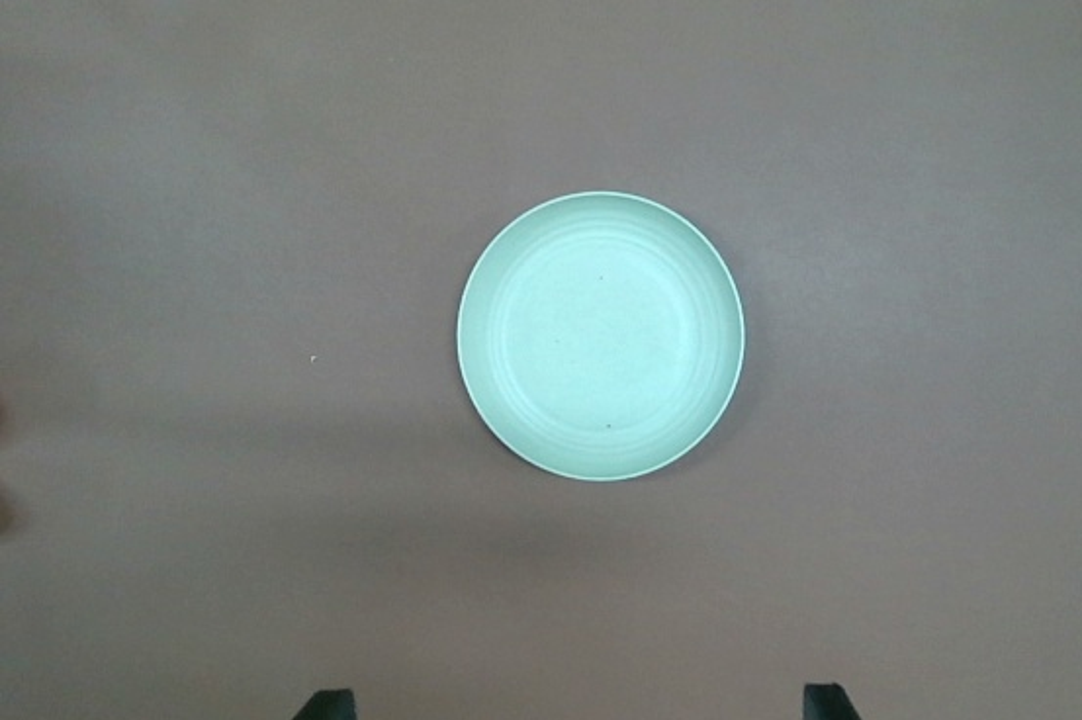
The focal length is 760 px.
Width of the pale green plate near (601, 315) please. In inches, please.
9 in.

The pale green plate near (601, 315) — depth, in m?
0.61 m.

